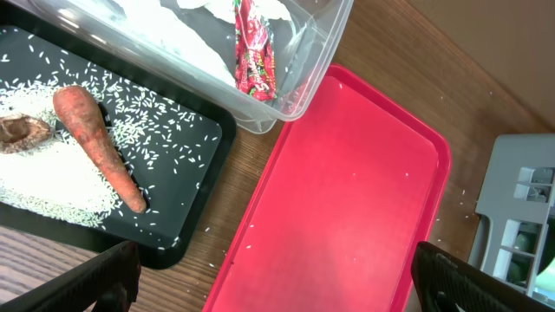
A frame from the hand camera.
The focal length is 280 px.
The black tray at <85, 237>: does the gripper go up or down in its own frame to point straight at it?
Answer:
down
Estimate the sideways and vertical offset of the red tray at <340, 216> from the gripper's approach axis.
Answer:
right: 9.2 cm, then down: 18.7 cm
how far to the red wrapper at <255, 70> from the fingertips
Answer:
roughly 29.8 cm
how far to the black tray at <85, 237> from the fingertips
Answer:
roughly 28.6 cm
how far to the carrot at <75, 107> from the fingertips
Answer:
roughly 27.4 cm
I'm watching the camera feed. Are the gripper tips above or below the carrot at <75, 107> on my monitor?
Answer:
below
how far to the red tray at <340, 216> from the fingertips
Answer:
roughly 33.4 cm
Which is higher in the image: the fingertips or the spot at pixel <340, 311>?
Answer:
the fingertips
